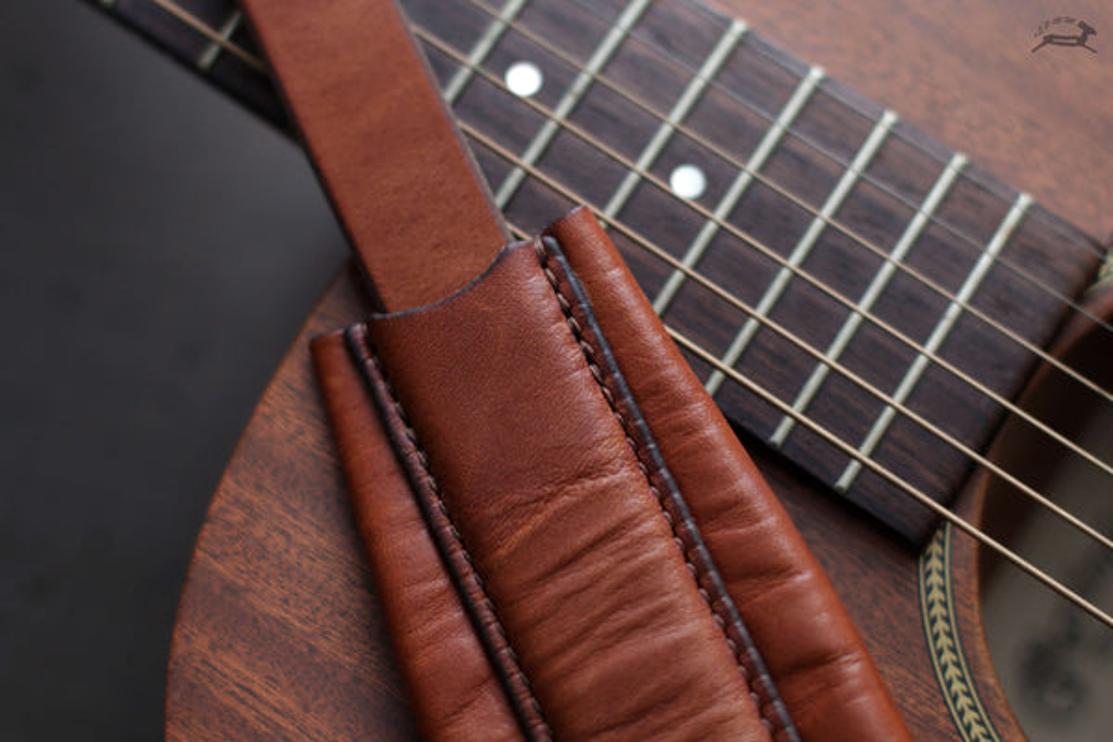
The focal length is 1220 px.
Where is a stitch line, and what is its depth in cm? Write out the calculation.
Position in the image: (646, 473)
Endpoints: (535, 240), (772, 733)
Span in the image = √((772 - 535)² + (733 - 240)²) = 547 px
Real span ≈ 7.6 cm
Depth = focal length · real span / span in the image = 1220 · 7.6 / 547 = 17.0 cm
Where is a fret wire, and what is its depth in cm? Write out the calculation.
Position in the image: (939, 334)
Endpoints: (843, 490), (1024, 193)
Span in the image = √((1024 - 843)² + (490 - 193)²) = 348 px
Real span ≈ 5.4 cm
Depth = focal length · real span / span in the image = 1220 · 5.4 / 348 = 18.9 cm
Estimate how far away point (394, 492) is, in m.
0.17
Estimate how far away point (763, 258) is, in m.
0.19
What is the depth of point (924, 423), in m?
0.18
